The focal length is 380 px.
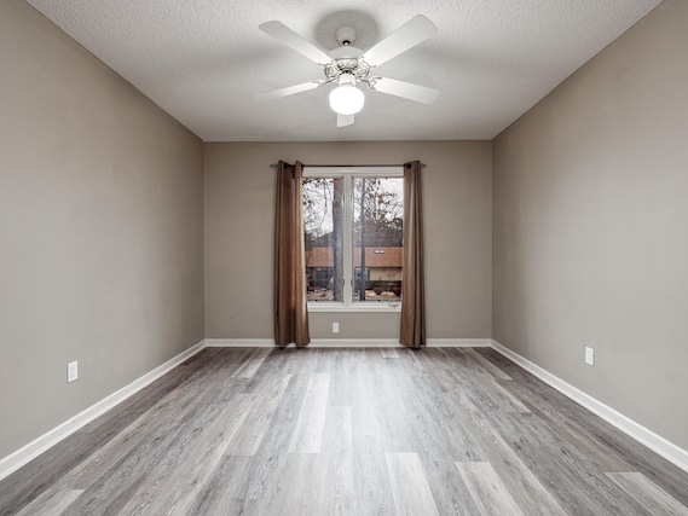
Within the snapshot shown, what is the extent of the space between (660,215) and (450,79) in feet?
5.81

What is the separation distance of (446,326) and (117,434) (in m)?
3.52

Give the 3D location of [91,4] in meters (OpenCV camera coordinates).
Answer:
(-1.42, -1.43, 2.14)

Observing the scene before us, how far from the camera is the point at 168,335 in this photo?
377cm

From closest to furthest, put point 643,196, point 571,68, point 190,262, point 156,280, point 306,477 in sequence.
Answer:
point 306,477 → point 643,196 → point 571,68 → point 156,280 → point 190,262

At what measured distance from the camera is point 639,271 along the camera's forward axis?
2298mm

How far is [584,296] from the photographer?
2.83 metres

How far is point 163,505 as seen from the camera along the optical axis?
5.52 feet

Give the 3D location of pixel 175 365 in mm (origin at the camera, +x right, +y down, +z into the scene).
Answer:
(-1691, 1083, 3833)

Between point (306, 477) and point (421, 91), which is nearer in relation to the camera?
point (306, 477)

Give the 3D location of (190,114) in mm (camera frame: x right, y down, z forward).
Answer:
(-1526, -1430, 3783)

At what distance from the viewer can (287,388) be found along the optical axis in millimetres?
3176

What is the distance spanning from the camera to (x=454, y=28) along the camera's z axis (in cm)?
237

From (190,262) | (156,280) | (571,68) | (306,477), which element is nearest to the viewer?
(306,477)

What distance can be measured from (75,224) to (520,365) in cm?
397

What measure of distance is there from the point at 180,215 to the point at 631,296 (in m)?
3.98

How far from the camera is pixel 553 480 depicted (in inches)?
73.3

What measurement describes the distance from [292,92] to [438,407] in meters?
2.50

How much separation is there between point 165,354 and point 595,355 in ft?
12.0

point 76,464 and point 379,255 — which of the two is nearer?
point 76,464

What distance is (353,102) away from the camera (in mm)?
2343

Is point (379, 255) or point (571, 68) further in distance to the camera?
point (379, 255)

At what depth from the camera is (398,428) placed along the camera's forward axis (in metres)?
2.44
